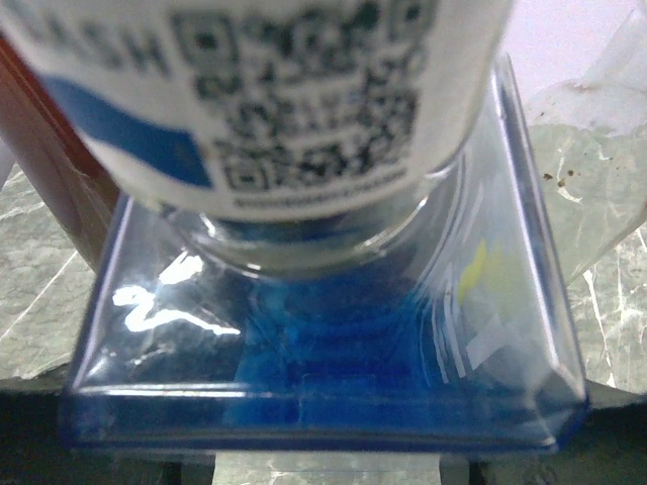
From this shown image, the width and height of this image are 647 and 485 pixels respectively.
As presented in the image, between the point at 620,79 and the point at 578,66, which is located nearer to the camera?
the point at 620,79

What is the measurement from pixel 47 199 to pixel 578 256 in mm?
201

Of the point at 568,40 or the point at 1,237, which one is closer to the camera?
the point at 568,40

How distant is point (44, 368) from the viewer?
12.80 inches

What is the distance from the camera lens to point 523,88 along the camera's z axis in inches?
15.31

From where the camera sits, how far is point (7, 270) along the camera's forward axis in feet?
1.201

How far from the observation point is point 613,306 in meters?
0.317

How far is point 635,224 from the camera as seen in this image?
15.4 centimetres

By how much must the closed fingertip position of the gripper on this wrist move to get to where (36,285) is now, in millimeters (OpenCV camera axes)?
(-230, 16, 208)

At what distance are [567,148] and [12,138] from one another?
0.178 meters

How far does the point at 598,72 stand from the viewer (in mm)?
134

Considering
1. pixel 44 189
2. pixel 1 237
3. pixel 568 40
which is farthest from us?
pixel 1 237

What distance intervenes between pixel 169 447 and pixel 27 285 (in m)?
0.373

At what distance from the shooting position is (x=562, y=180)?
0.488 feet

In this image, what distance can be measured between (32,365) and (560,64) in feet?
1.587

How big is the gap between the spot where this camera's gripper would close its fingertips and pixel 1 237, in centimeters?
35.9

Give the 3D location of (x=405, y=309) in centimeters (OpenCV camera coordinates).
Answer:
(1.6, 1.3, 8.3)

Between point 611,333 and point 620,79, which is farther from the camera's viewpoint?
point 611,333

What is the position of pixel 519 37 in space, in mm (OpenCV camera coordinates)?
(161, -169, 348)

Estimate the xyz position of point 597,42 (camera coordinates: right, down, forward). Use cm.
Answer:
(22.7, -16.5, 34.4)

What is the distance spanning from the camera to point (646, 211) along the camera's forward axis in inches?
5.95

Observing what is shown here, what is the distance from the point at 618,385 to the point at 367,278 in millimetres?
300

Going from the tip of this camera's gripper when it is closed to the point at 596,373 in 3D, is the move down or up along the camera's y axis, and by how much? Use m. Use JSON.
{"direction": "down", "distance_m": 0.074}

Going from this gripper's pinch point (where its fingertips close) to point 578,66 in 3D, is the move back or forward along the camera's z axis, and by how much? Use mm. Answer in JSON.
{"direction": "forward", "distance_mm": 214}

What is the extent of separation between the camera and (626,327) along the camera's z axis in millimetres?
309

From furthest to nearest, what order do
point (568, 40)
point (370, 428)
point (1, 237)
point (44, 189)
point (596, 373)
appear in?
point (1, 237) > point (568, 40) > point (596, 373) > point (44, 189) > point (370, 428)

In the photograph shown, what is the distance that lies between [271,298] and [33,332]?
333mm
